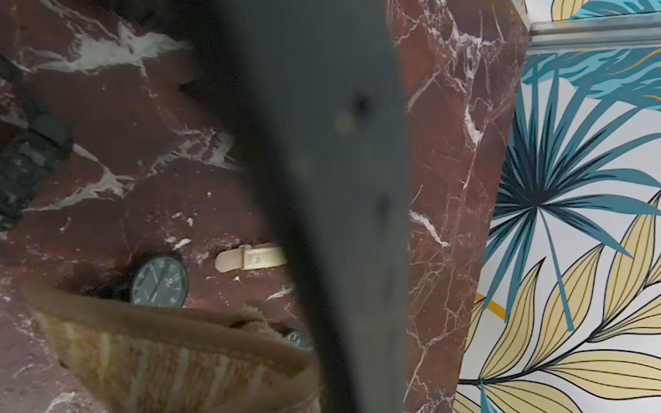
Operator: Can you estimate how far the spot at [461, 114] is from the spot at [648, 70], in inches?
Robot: I get 13.4 inches.
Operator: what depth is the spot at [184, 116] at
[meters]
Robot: Roughly 0.311 meters from the viewpoint.
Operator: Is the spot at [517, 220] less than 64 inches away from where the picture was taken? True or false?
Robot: true
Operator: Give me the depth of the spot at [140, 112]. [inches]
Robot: It's roughly 11.5 inches from the lens.
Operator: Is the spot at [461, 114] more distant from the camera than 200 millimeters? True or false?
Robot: true
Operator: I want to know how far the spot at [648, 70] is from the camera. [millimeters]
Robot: About 637 millimeters from the camera.
